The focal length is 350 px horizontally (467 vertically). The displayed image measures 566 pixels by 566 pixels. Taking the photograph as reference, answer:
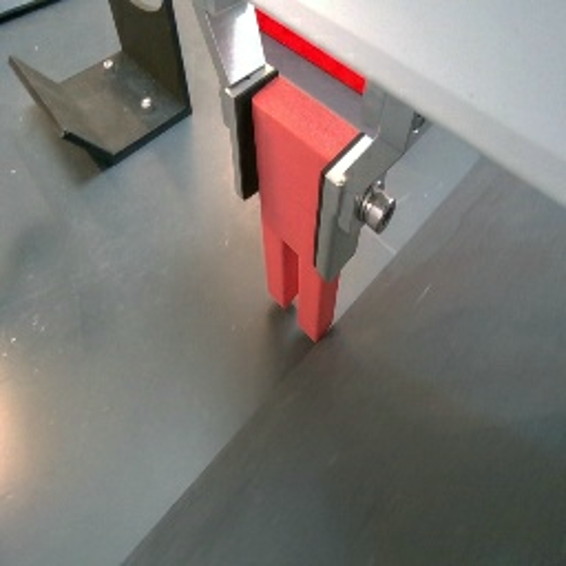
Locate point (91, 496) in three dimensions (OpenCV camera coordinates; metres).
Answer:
(-0.091, 0.079, 0.167)

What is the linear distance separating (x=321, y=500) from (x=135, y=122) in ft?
0.935

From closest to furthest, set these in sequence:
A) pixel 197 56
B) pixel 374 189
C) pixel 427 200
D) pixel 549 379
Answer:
pixel 549 379
pixel 374 189
pixel 427 200
pixel 197 56

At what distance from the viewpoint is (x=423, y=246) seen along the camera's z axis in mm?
202

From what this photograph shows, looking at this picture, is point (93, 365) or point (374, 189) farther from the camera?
point (93, 365)

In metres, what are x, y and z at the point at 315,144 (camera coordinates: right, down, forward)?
(0.013, -0.035, 0.116)

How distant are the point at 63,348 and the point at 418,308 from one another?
0.200m

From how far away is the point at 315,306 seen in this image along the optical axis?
168 millimetres

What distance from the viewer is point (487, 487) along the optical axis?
76 millimetres

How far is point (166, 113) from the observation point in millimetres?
304

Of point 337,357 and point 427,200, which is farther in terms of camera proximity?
point 427,200

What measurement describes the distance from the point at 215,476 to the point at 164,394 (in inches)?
2.15

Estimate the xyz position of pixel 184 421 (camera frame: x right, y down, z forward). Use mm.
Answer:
(-49, 55, 183)

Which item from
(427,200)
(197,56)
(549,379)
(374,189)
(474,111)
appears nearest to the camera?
(474,111)

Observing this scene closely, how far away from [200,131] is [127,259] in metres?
0.115

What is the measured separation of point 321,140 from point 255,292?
11.4 centimetres

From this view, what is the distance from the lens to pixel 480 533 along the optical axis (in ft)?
0.230

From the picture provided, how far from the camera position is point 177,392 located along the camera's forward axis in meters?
0.191

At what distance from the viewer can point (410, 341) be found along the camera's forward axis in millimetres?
137

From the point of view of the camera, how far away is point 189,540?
127 mm

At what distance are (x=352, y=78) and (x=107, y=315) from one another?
0.260 meters

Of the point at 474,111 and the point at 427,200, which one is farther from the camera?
the point at 427,200

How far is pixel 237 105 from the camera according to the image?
0.127 metres
